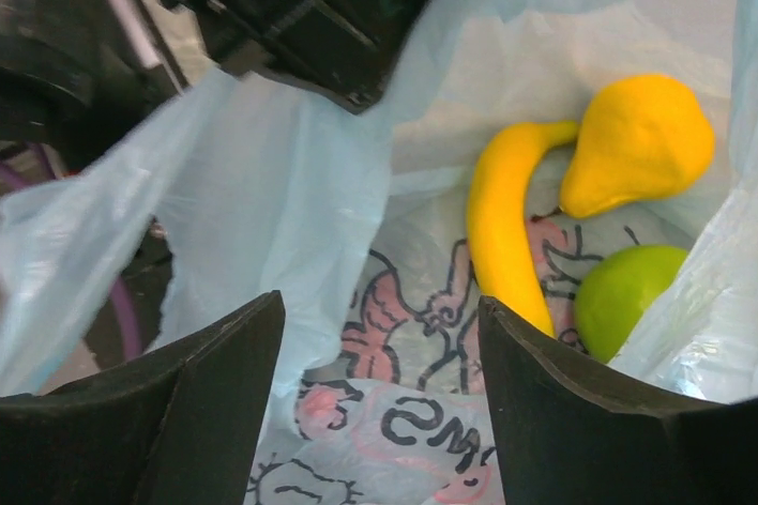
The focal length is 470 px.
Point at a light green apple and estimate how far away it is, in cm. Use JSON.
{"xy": [622, 296], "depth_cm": 24.9}
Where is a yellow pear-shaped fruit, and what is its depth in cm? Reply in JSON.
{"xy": [639, 136], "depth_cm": 25.2}
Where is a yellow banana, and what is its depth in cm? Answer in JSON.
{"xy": [501, 233], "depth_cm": 27.9}
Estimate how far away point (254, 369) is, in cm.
12.3
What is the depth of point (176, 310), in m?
0.20
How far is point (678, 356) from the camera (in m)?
0.15
